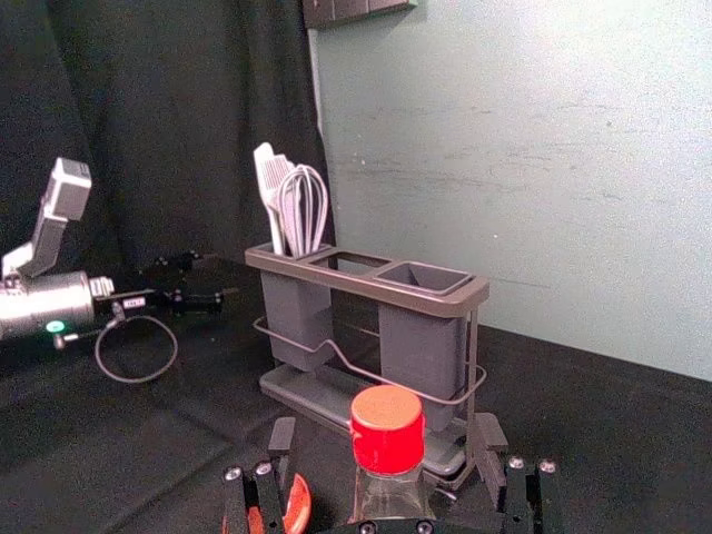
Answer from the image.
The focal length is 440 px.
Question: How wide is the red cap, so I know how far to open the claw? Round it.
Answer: 0.03m

